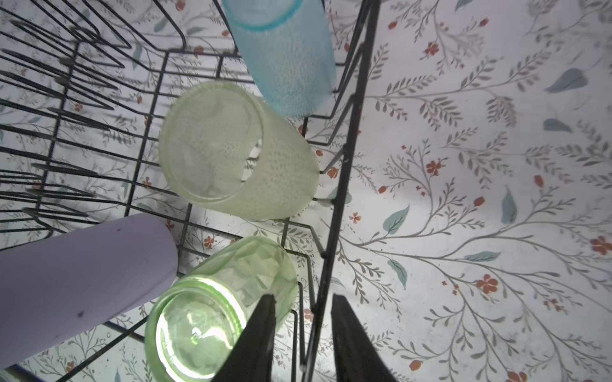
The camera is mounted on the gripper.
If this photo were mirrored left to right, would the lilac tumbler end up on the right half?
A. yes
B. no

A

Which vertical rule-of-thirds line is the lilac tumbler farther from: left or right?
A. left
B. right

B

